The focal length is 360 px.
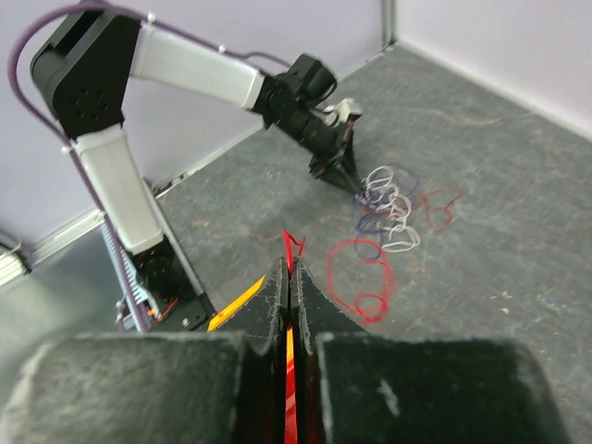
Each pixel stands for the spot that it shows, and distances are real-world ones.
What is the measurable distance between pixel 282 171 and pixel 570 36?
54.6 cm

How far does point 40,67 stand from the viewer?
361mm

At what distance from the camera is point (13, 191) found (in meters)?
0.702

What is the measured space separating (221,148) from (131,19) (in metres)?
0.513

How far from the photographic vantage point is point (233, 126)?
883 millimetres

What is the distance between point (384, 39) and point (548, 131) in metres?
0.488

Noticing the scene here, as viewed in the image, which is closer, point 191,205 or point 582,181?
point 582,181

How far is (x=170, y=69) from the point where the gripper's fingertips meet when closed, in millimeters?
345

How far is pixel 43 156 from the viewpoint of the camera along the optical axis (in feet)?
2.267

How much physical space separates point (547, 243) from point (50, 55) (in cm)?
68.6

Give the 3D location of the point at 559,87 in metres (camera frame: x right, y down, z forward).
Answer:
(0.485, -0.247, 0.654)

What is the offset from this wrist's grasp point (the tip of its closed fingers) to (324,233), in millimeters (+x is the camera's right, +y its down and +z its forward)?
(55, 1, 496)

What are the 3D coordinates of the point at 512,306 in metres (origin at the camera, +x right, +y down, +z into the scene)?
(0.309, 0.119, 0.507)

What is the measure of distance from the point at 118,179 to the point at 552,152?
70.1 centimetres

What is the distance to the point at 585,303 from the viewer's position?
48.8 centimetres

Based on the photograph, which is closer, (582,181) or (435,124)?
(582,181)

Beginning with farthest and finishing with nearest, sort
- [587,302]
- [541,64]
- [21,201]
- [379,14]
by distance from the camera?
[379,14]
[21,201]
[541,64]
[587,302]

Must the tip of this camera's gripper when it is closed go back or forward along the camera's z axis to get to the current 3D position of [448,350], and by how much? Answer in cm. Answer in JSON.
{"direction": "back", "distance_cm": 11.6}

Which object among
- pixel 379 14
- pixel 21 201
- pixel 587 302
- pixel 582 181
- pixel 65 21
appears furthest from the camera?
pixel 379 14

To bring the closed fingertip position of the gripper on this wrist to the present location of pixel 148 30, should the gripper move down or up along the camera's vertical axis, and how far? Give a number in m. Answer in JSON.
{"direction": "up", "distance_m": 0.214}

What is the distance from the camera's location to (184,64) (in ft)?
1.346

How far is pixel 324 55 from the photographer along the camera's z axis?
89.5 centimetres

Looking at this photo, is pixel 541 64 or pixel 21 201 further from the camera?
pixel 21 201

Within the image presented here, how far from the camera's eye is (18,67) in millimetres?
585

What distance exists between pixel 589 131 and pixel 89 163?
0.798 metres

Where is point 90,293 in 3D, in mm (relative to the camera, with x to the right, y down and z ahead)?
(-391, 136, 687)

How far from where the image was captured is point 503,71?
731mm
